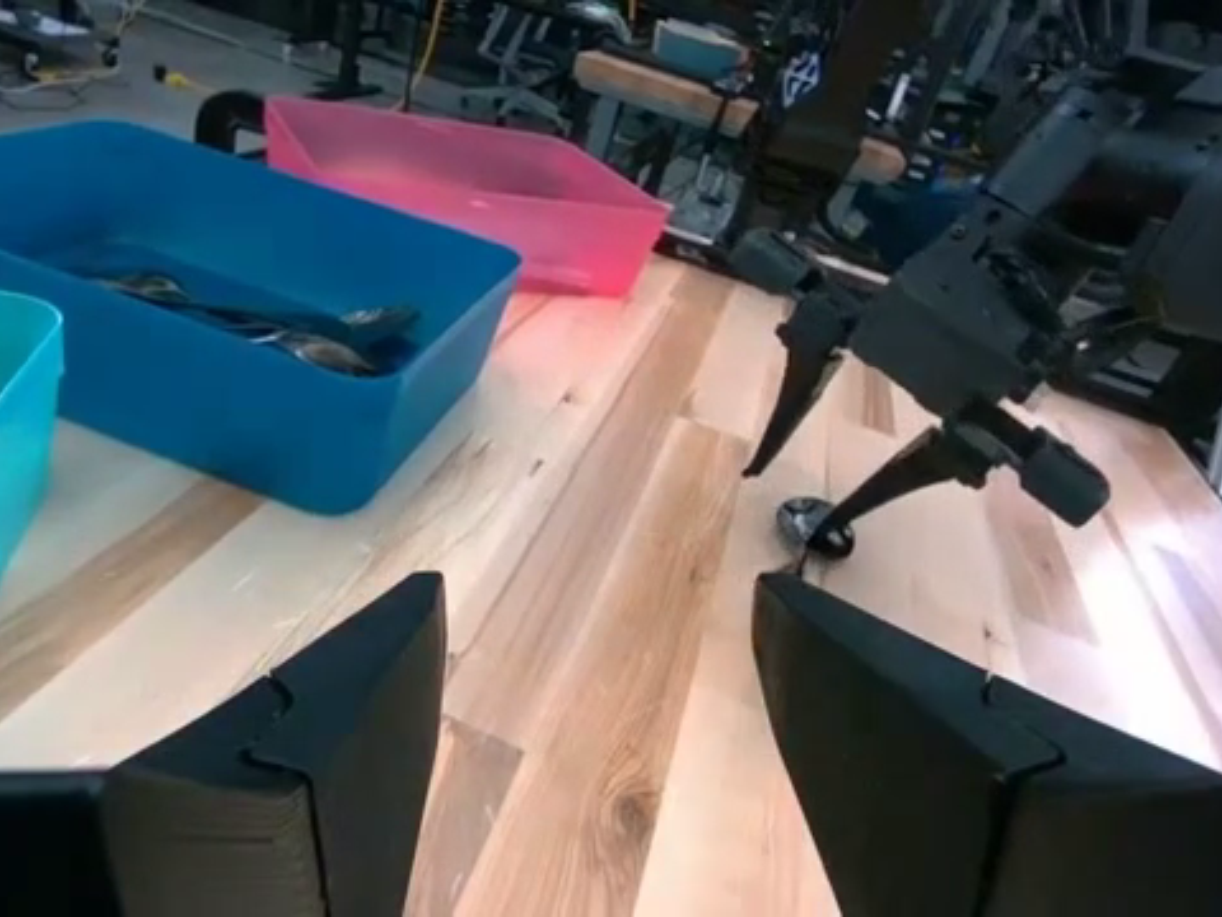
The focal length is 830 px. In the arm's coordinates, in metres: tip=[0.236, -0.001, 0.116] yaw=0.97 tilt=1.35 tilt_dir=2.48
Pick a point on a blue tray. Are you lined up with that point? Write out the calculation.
Blue tray: pixel (34, 207)
Where the gripper would land if lowered vertically: below the image
Offset right in the image ≈ -0.250 m
Offset up in the image ≈ 0.356 m
Image right, in the arm's axes = (cos(yaw), sin(yaw)) = (cos(0.97), sin(0.97)) = (0.565, 0.825)
Image up, in the arm's axes = (-sin(yaw), cos(yaw)) = (-0.825, 0.565)
Move = offset right * image right + offset up * image up = -0.250 * (0.565, 0.825) + 0.356 * (-0.825, 0.565) = (-0.435, -0.005) m
Goal = tip + move = (0.236, -0.001) + (-0.435, -0.005) = (-0.199, -0.006) m
Distance to move = sqrt((-0.435)^2 + (-0.005)^2) = 0.435 m
Lined up (within 0.02 m)? 0.435 >= 0.02, so no
